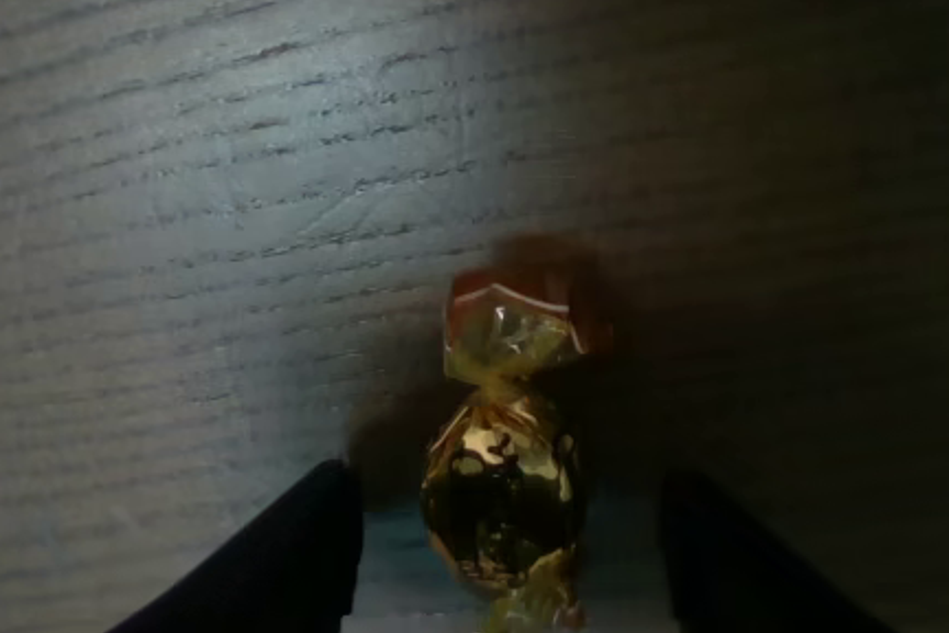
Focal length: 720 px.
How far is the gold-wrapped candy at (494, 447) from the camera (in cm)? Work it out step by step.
Physical size ≈ 1.5 cm
Edge pixels: (436, 442), (576, 456)
Size in the image = √((576 − 436)² + (456 − 442)²) = 141 px
Depth = focal length × physical size / size in the image = 720 × 1.5 / 141 = 7.7 cm
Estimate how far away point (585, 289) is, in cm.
8.7
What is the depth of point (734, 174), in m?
0.086
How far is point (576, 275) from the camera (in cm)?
8.7
